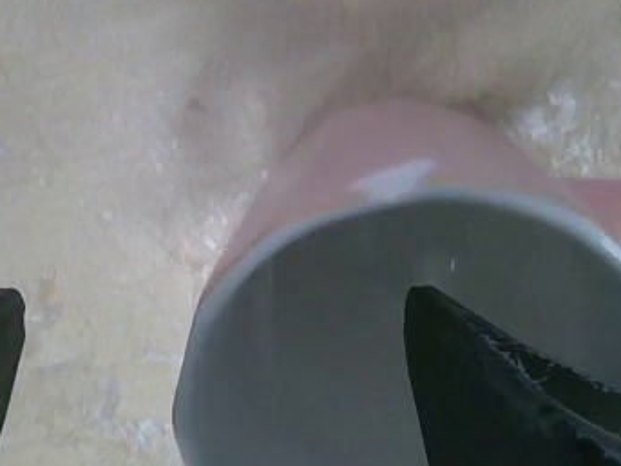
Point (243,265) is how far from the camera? Roughly 10.9 centimetres.
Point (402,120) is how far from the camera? Roughly 20.4 centimetres.
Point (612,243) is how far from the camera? Roughly 10.6 centimetres.
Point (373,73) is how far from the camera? Roughly 20.8 centimetres.
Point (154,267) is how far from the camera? Roughly 23.5 centimetres.
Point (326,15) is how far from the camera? Roughly 20.3 centimetres.
